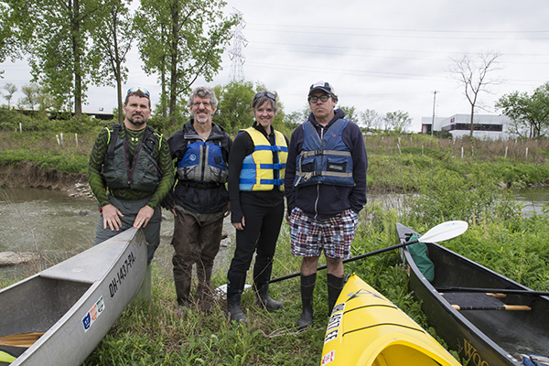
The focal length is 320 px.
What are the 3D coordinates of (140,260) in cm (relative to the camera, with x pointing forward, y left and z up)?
(267, 111, -64)

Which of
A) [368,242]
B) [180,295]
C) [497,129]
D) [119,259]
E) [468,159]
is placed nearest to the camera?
[119,259]

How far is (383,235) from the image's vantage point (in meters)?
4.27

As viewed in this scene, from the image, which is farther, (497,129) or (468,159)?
(497,129)

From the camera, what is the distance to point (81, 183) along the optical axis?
459 inches

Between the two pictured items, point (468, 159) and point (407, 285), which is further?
point (468, 159)

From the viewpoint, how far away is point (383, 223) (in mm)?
4875

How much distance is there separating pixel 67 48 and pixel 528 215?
20.7 meters

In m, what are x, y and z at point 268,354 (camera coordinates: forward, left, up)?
(2.32, 0.04, -1.24)

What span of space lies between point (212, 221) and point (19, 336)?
1402 millimetres

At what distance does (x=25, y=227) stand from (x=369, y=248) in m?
7.84

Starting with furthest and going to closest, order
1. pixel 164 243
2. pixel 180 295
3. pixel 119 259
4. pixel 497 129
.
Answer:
1. pixel 497 129
2. pixel 164 243
3. pixel 180 295
4. pixel 119 259

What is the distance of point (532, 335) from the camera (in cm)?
245

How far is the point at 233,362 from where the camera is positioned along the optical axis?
217 centimetres

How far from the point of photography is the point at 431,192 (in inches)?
215

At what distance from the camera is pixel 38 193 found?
36.9ft

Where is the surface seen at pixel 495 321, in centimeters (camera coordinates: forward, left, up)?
(276, -189, -119)

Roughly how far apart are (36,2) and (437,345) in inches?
844

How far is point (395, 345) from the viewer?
2.01 meters

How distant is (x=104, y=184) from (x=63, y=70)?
1770 centimetres

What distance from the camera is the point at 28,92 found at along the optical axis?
38.2 metres

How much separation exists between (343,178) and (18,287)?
2.31 meters

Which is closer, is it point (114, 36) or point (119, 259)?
point (119, 259)
